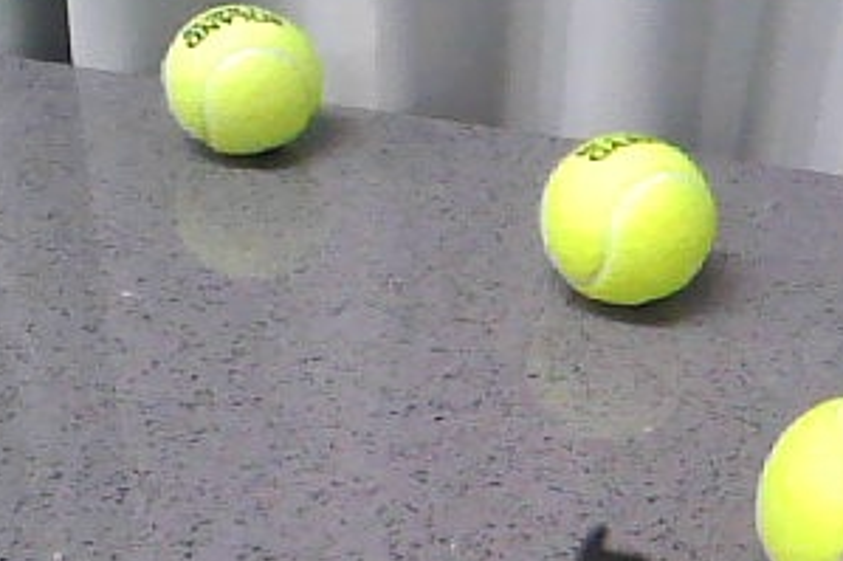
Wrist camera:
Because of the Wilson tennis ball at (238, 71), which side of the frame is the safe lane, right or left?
Right.

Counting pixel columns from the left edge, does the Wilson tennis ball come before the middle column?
Yes.

